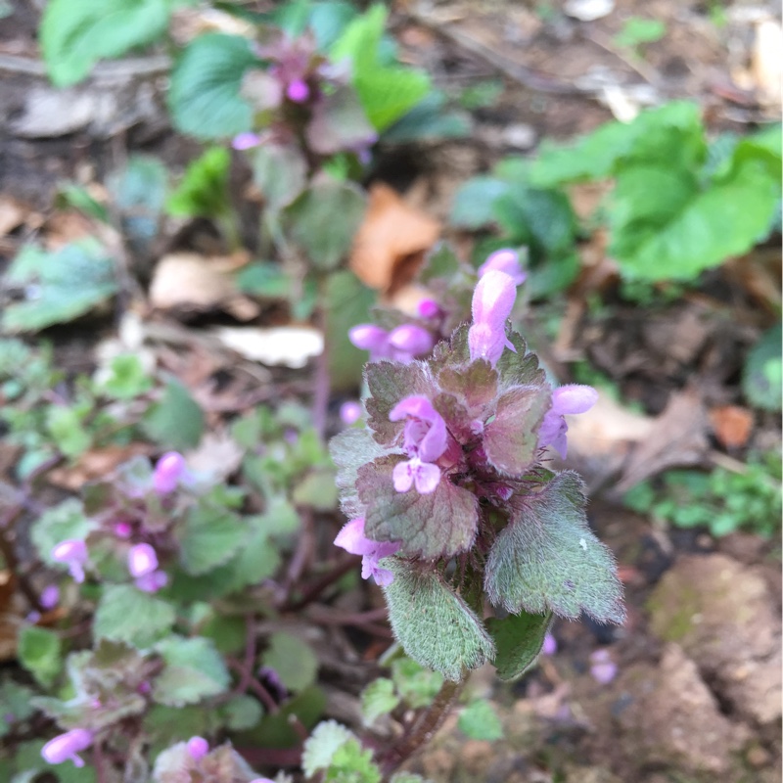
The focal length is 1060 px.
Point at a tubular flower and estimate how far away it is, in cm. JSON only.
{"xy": [491, 316], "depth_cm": 14.2}
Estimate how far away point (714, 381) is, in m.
0.307
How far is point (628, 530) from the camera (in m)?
0.266
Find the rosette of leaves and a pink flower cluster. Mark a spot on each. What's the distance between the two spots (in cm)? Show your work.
Rosette of leaves: pixel (476, 514), depth ≈ 13.5 cm
Pink flower cluster: pixel (367, 551), depth ≈ 14.0 cm
Gap in the image plane ≈ 1.5 cm
Depth gap = 14.0 - 13.5 = 0.5 cm
Distance = sqrt(gap in the image plane^2 + depth gap^2) = sqrt(1.5^2 + 0.5^2) = 1.6 cm
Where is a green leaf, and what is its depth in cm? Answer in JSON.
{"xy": [553, 558], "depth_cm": 13.6}
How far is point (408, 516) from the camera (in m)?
0.134
